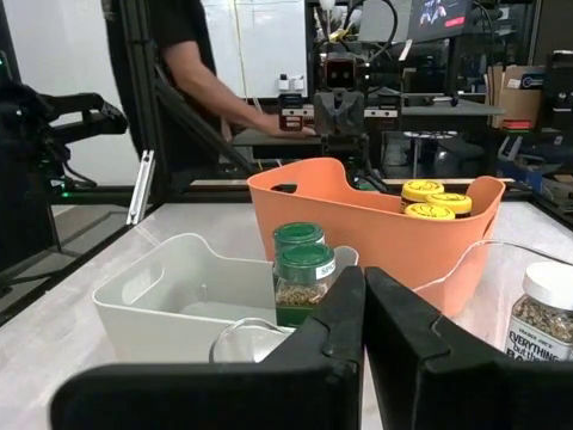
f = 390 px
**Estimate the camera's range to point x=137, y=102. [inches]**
around 30.3in

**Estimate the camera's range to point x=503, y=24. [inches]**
around 98.2in

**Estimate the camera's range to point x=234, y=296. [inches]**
around 16.6in

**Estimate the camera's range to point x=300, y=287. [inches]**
around 11.0in

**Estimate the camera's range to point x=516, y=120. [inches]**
around 91.6in

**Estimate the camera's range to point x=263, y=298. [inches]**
around 15.9in

